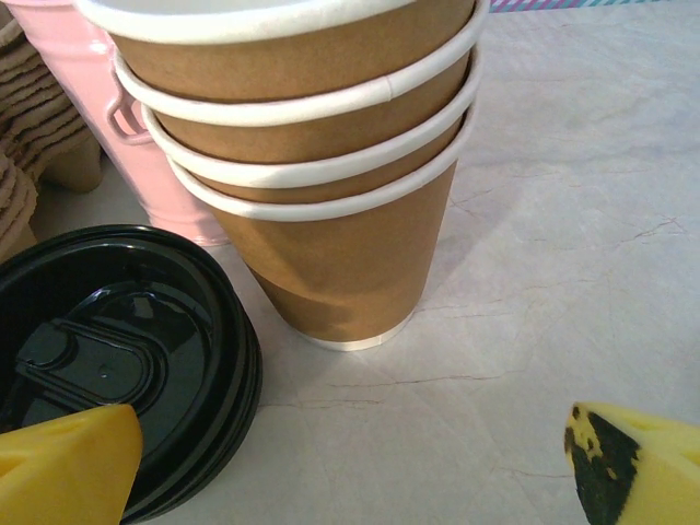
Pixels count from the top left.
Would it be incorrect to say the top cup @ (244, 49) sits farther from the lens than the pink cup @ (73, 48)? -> yes
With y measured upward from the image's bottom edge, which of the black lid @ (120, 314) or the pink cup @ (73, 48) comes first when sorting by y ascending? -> the black lid
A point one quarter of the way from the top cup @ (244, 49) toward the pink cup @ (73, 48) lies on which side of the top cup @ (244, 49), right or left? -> left
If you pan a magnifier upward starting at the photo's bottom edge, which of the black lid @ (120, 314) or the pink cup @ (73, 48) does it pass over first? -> the black lid
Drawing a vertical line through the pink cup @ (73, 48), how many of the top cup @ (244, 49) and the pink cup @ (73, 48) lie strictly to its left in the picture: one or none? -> none
